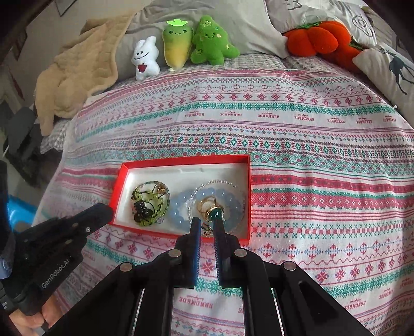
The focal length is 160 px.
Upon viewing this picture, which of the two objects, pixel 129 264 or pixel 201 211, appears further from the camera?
pixel 201 211

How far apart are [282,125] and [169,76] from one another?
1.093 feet

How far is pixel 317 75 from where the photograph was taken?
0.774ft

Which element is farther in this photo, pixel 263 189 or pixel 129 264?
pixel 263 189

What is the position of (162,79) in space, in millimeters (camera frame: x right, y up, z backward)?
(-127, 286, -366)

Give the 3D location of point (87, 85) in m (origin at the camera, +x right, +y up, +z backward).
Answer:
(-0.626, 0.500, -0.538)

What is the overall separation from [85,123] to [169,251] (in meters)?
0.608

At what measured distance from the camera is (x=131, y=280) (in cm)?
5.8

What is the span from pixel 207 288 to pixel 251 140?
22.6 centimetres

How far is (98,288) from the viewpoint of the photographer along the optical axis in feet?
0.155

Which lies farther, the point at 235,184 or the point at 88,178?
the point at 88,178

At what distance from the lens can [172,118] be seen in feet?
1.008

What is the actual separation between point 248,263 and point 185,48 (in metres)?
0.615

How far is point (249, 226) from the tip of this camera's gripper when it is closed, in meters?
0.037

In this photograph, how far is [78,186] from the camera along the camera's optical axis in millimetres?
280

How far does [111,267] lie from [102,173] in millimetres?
188

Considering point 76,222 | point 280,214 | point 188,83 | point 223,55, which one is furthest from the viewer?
point 223,55

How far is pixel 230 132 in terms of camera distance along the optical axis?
0.257 meters

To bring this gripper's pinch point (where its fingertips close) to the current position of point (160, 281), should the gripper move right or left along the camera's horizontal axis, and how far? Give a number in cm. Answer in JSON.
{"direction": "left", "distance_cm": 2.2}

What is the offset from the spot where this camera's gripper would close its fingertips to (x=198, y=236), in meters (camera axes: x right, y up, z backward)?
(-0.007, 0.002, 0.033)

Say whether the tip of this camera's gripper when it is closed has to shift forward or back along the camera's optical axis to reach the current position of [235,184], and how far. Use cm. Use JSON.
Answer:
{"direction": "forward", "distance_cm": 4.4}

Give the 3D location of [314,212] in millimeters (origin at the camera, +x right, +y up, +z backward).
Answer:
(133, -39, -165)

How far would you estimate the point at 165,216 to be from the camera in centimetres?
17.9

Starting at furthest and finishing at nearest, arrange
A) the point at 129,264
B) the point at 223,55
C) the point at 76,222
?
the point at 223,55
the point at 76,222
the point at 129,264

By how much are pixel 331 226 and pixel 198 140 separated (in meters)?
0.239

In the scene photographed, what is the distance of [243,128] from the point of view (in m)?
0.261

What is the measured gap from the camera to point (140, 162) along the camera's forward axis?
205 mm
